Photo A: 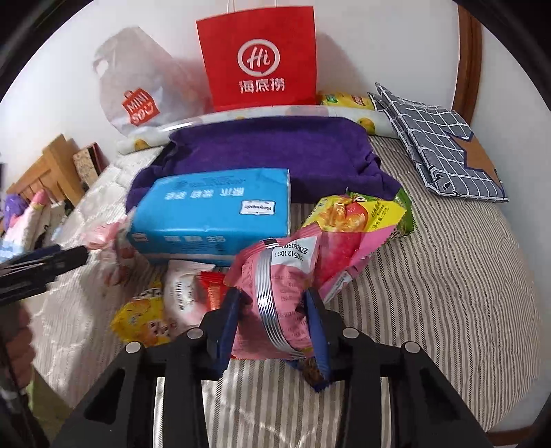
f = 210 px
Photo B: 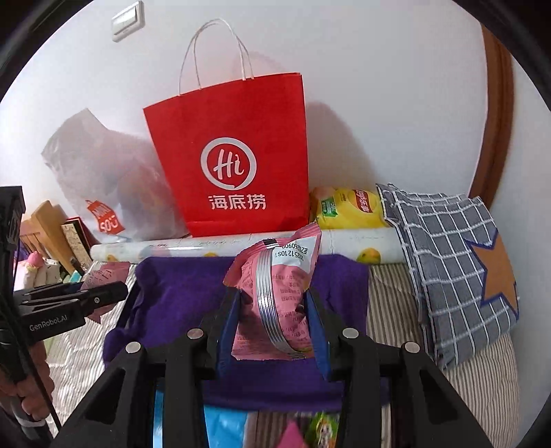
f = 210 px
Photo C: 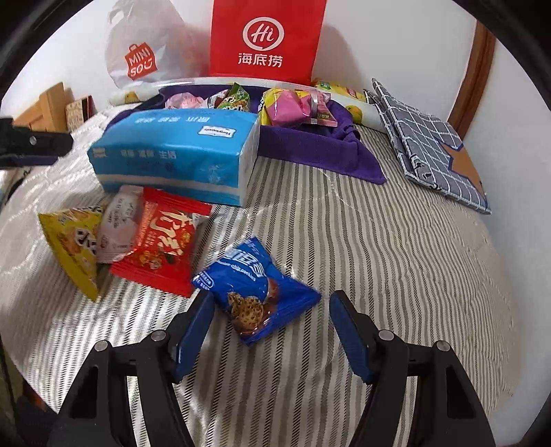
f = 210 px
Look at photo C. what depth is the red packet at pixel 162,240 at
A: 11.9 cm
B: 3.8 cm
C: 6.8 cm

A

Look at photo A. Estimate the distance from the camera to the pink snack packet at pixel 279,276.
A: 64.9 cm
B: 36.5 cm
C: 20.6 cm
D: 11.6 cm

D

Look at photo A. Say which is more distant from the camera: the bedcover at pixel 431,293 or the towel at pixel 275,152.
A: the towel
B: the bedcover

A

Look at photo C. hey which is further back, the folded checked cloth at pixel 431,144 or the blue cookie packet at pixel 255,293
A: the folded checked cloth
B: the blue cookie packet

A

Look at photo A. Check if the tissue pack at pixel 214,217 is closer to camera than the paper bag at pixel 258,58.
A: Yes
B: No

A

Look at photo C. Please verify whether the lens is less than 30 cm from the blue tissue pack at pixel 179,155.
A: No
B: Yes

B

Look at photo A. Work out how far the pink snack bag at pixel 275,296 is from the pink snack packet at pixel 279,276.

1.2 cm

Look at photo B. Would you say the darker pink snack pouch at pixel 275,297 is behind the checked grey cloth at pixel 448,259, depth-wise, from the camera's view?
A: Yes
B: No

B

